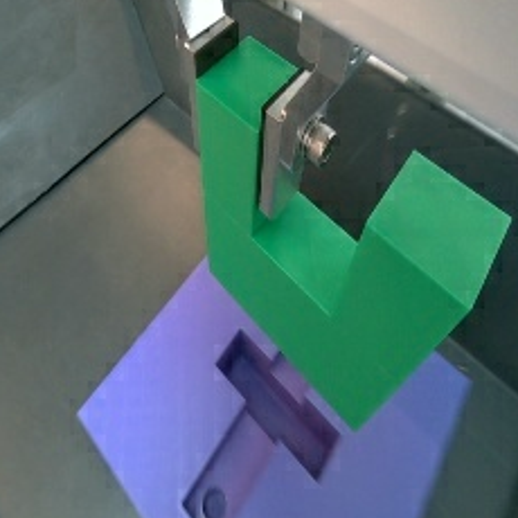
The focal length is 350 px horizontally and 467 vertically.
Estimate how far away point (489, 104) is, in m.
0.062
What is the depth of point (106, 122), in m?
0.498
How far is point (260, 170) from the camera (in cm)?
13.3
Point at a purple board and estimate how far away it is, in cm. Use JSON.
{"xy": [203, 420], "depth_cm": 28.0}
